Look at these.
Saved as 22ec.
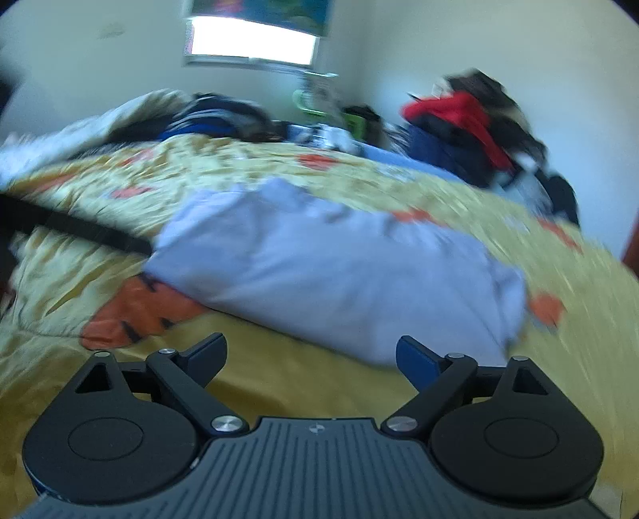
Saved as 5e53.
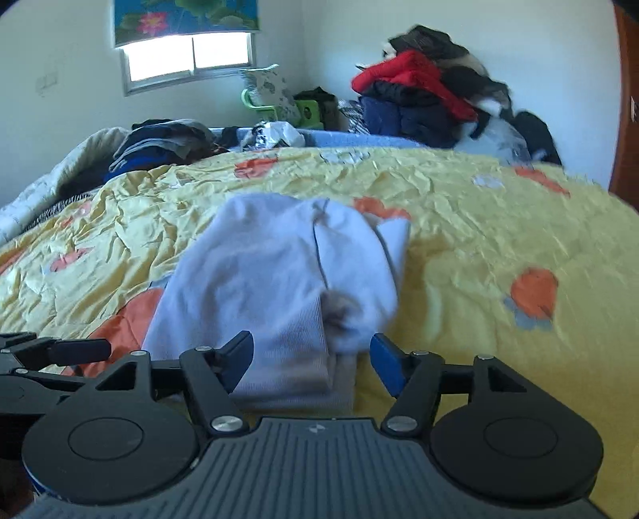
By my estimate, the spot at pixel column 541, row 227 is 30 cm from the camera.
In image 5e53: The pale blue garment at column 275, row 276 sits 23 cm from the camera.
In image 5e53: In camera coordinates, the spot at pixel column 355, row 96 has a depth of 219 cm.
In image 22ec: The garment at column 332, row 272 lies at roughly 25 cm from the camera.
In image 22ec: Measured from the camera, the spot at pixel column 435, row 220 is 41 cm away.
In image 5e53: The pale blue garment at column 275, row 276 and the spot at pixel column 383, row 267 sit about 8 cm from each other.
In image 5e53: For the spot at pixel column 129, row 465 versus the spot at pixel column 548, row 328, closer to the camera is the spot at pixel column 129, row 465.
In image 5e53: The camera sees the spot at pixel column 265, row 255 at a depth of 24 cm.
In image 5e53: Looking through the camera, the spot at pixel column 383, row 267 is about 21 cm away.
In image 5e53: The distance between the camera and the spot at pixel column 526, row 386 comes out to 6 cm.
